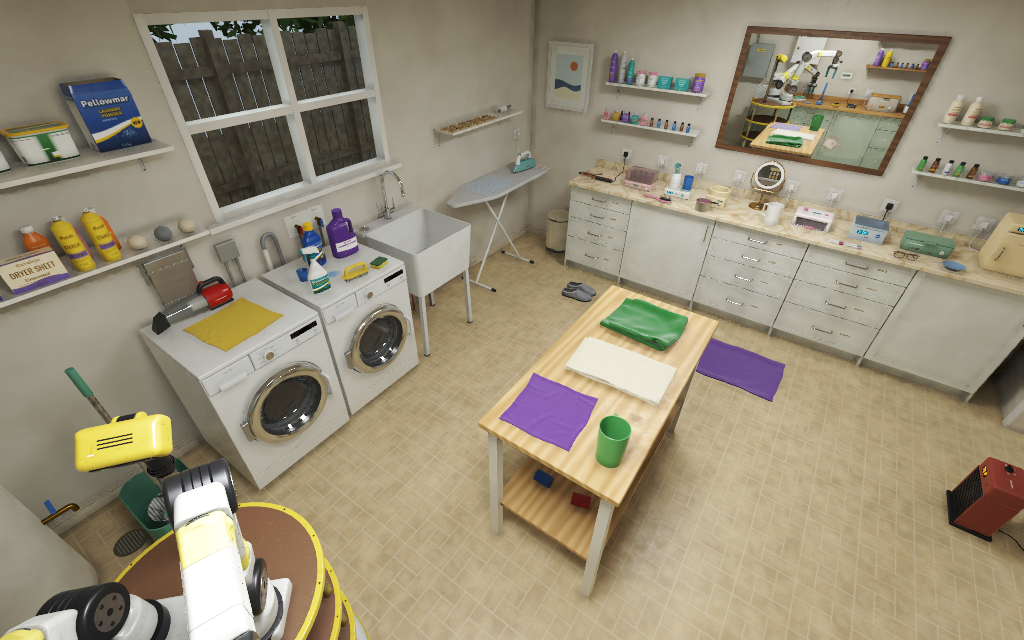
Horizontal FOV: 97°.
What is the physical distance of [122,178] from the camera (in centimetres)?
196.7

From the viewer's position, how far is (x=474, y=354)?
3363 millimetres

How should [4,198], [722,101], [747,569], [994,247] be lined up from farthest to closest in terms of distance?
[722,101]
[994,247]
[747,569]
[4,198]

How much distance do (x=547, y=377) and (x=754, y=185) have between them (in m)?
2.664

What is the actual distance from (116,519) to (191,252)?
1416 mm

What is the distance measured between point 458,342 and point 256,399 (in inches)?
61.07

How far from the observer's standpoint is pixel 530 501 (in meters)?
2.114

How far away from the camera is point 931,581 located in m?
2.117

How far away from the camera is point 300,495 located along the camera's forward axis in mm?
2430

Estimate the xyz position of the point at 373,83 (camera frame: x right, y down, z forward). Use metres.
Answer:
(-0.860, -1.468, 2.811)

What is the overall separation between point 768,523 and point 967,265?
2067mm

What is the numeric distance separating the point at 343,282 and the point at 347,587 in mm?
1526

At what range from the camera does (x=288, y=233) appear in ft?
8.840

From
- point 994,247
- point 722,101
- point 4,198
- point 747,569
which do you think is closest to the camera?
point 4,198

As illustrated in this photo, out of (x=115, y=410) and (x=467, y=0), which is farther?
(x=467, y=0)

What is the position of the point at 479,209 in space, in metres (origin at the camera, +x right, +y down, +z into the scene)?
(-0.300, -1.020, 4.182)

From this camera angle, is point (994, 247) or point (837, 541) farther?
point (994, 247)

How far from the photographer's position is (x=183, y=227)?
6.683 feet

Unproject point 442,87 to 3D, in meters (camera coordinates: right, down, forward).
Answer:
(-0.505, -1.689, 3.291)

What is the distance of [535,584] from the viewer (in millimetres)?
2086

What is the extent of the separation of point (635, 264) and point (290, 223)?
2.693 metres

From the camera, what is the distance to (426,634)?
1.921 metres

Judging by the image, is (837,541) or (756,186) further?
(756,186)
